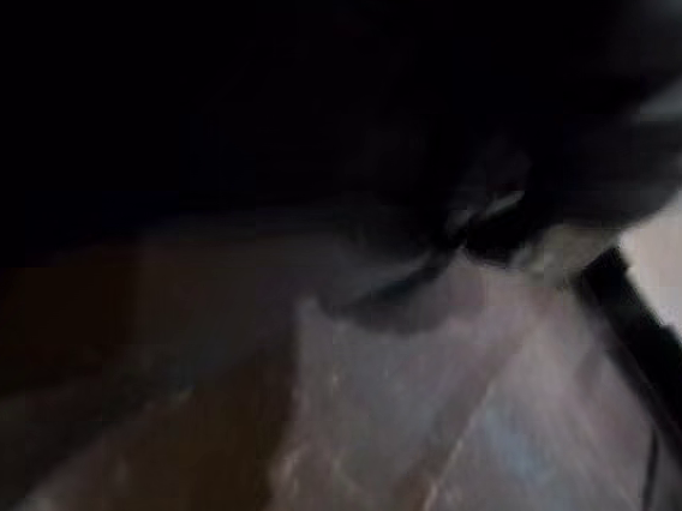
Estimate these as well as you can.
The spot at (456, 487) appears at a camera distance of sixty-four millimetres.
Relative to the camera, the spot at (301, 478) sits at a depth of fifty millimetres.
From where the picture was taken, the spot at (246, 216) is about sixty-six millimetres away.
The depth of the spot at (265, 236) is sixty-six millimetres.
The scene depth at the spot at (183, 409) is forty-eight millimetres.
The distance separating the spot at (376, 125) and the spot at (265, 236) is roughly thirty-two millimetres.
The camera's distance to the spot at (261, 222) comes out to sixty-seven millimetres.
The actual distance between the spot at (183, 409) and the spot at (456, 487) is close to forty-nine millimetres.
